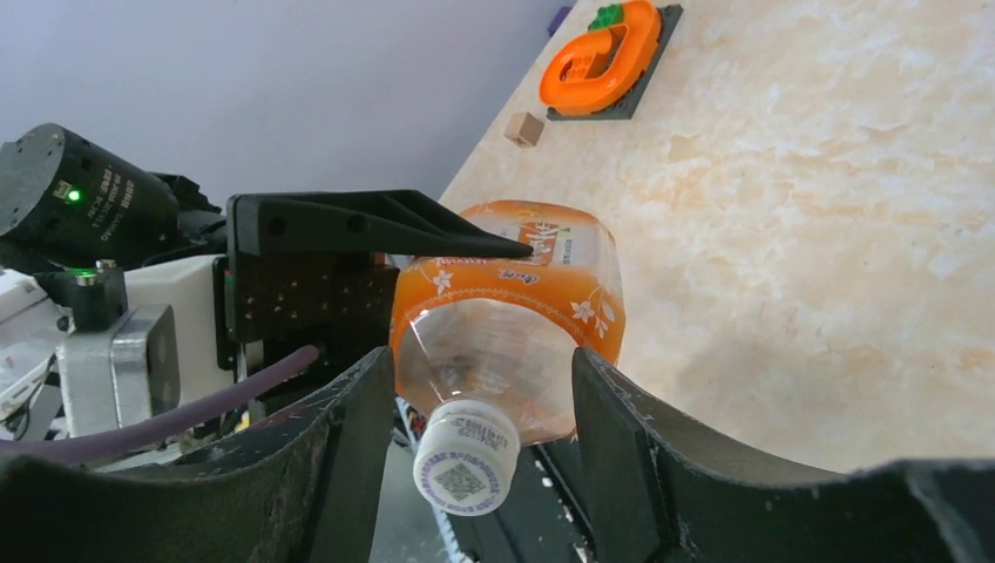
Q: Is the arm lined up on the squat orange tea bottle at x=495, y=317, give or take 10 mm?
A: no
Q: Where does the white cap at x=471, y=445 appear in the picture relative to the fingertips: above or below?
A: In the picture, the white cap at x=471, y=445 is below the fingertips.
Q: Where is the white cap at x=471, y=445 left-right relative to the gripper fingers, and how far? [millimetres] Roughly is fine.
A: 4 mm to the left, more or less.
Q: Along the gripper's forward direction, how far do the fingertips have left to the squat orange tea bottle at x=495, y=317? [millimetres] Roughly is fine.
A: 31 mm more.
